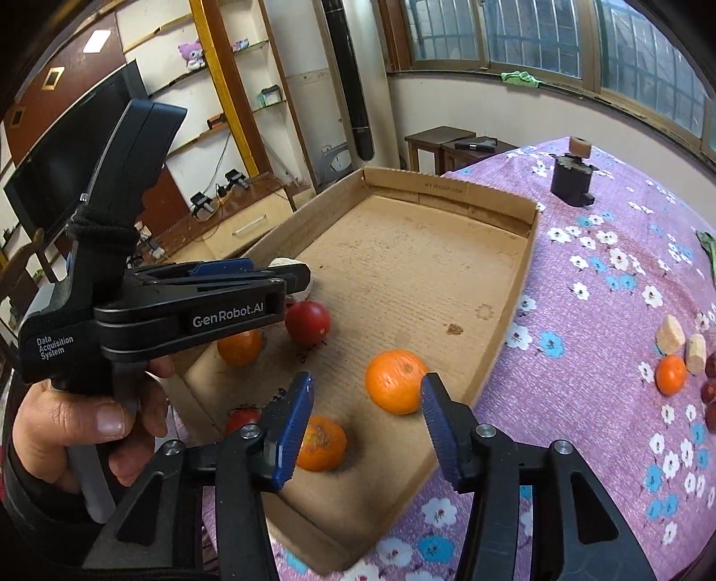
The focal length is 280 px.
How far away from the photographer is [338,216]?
0.293 metres

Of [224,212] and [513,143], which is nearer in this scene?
[513,143]

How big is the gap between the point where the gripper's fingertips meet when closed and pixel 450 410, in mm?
49

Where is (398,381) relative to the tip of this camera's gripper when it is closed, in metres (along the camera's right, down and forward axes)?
(0.015, 0.000, 0.006)

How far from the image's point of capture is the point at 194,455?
0.066 meters

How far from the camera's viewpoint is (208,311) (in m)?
0.092

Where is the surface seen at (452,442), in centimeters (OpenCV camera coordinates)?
(2.7, 4.1, 7.4)

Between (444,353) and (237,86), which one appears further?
(237,86)

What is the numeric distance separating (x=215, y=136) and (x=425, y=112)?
4.634 feet

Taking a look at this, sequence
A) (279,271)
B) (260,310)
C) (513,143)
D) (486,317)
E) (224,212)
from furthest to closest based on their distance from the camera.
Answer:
(224,212) > (513,143) > (486,317) > (279,271) > (260,310)

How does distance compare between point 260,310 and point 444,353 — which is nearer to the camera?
point 260,310

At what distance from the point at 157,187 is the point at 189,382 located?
6.202 feet

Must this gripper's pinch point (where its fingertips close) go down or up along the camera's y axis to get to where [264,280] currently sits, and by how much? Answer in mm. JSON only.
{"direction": "up", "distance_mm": 49}

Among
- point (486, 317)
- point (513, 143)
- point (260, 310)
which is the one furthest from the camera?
point (513, 143)

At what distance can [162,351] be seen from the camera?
0.258 feet

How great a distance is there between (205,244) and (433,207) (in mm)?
1531

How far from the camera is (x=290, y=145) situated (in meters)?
1.695

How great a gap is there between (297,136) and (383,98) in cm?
63.5

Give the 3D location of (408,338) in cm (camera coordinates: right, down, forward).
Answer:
(2.9, 2.1, 18.4)

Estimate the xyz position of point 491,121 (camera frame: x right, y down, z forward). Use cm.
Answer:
(69.6, -102.8, 114.4)

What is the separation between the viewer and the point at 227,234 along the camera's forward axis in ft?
4.774

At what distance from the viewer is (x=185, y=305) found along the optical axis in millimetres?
83

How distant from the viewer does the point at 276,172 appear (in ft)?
5.870

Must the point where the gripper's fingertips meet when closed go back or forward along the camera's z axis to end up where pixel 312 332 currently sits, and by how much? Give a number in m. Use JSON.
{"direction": "forward", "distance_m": 0.048}

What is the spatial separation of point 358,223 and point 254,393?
0.644ft

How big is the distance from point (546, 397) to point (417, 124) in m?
1.982

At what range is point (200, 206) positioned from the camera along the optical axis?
1.438m
